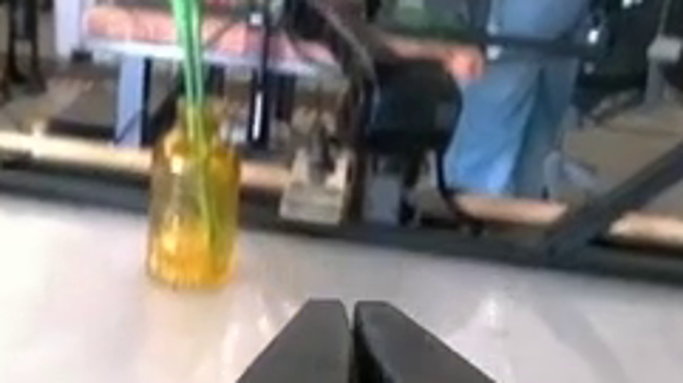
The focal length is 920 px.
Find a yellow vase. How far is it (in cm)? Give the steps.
Position in the image: (194, 191)
Endpoints: (194, 114), (194, 287)
Size in pixels = 287 − 114 = 173 px
True size ≈ 12.1 cm
Depth = focal length × true size / size in pixels = 920 × 12.1 / 173 = 64.3 cm
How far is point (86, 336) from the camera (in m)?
0.573
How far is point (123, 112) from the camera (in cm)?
184.1
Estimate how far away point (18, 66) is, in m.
4.489
